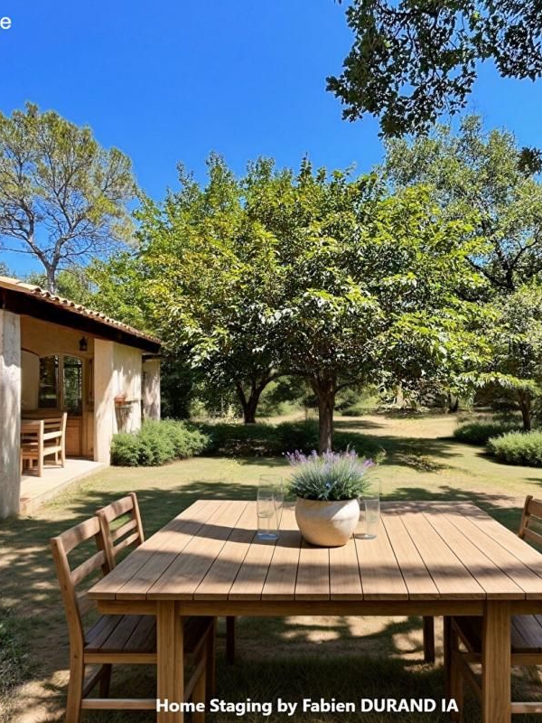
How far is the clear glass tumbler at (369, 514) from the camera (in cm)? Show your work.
Endpoints: (373, 484), (365, 539)
True size ≈ 28.5 cm
Size in pixels = √((373 − 365)² + (539 − 484)²) = 56 px
Focal length ≈ 480 px
Distance = focal length × true size ÷ size in pixels = 480 × 28.5 ÷ 56 = 244.3 cm
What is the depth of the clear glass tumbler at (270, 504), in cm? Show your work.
Endpoints: (270, 475), (270, 540)
True size ≈ 33.5 cm
Size in pixels = 540 − 475 = 65 px
Distance = focal length × true size ÷ size in pixels = 480 × 33.5 ÷ 65 = 247.4 cm
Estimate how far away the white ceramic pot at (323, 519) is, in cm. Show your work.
Endpoints: (295, 518), (359, 518)
True size ≈ 29.9 cm
Size in pixels = 359 − 295 = 64 px
Distance = focal length × true size ÷ size in pixels = 480 × 29.9 ÷ 64 = 224.2 cm
